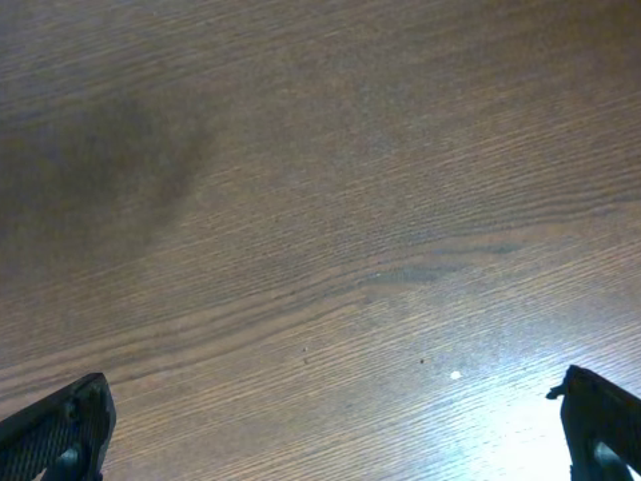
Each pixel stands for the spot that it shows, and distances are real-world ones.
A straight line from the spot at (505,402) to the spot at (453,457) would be 45 mm long.
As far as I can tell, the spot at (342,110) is 276 mm from the camera.
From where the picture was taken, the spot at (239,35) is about 277 mm away.
